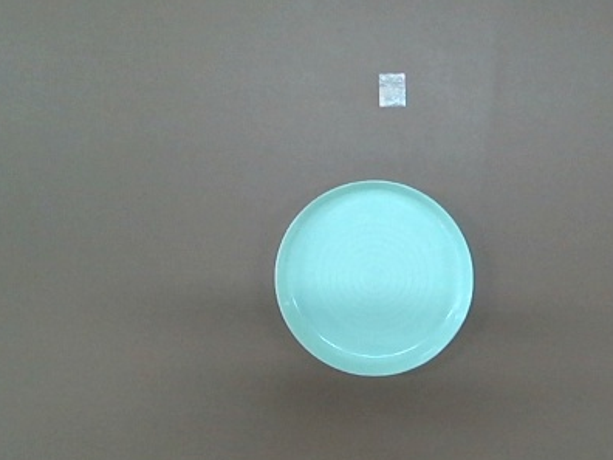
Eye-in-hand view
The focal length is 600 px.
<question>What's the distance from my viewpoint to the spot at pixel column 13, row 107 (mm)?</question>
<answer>About 603 millimetres.</answer>
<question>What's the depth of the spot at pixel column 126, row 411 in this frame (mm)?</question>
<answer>About 621 millimetres.</answer>
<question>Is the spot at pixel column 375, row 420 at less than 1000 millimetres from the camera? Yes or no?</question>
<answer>Yes.</answer>
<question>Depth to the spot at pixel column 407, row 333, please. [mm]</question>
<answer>About 571 millimetres.</answer>
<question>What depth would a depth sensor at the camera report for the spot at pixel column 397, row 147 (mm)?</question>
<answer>About 557 millimetres.</answer>
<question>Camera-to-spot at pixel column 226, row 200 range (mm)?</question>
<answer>About 585 millimetres.</answer>
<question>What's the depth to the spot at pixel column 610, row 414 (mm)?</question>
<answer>About 552 millimetres.</answer>
